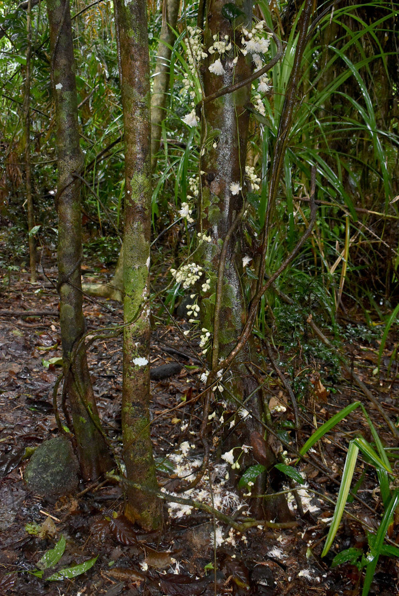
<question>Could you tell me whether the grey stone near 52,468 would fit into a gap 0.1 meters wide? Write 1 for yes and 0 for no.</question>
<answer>0</answer>
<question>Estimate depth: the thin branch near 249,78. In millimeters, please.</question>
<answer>About 1754 millimeters from the camera.</answer>
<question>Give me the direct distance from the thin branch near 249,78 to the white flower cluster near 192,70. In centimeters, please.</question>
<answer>About 30.8 centimeters.</answer>
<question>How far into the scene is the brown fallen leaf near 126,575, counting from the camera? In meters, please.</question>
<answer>That's 1.779 meters.</answer>
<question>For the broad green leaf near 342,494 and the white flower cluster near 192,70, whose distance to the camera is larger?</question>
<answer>I'd go with the white flower cluster.</answer>
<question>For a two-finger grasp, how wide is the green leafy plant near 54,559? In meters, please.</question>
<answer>Roughly 0.148 meters.</answer>
